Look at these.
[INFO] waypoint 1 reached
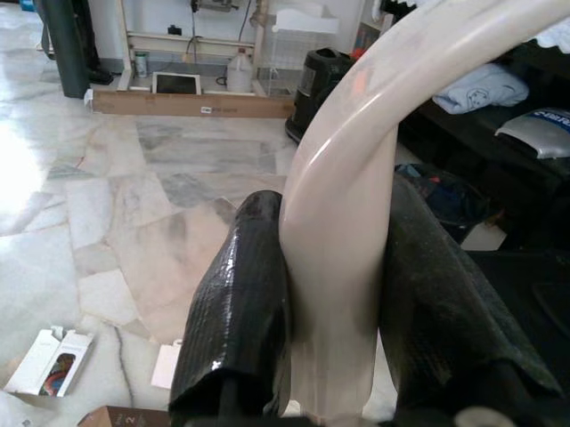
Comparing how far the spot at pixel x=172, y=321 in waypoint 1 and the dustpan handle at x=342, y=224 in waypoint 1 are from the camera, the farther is the spot at pixel x=172, y=321 in waypoint 1.
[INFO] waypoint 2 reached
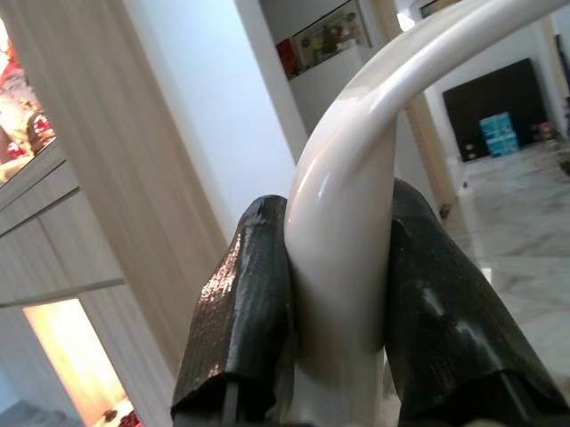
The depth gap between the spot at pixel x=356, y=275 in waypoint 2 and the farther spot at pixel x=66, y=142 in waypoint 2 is 922 millimeters.
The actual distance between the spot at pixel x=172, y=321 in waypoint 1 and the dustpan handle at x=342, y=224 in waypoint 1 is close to 854 millimeters.
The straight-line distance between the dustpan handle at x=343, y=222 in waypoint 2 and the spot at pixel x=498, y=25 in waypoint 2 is 49 millimeters.
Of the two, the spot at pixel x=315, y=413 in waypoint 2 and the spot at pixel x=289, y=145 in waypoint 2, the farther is the spot at pixel x=289, y=145 in waypoint 2.
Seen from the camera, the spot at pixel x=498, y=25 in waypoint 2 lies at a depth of 69 millimeters.
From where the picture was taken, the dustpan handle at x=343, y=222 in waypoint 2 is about 62 millimeters away.
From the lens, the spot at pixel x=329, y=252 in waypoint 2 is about 64 millimeters away.
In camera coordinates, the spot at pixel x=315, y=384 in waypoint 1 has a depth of 84 millimeters.
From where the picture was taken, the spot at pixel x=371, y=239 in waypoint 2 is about 64 millimeters away.
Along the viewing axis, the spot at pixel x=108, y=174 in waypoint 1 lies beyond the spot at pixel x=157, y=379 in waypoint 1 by 535 millimeters.
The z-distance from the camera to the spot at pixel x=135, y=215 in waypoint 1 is 1094 millimeters.
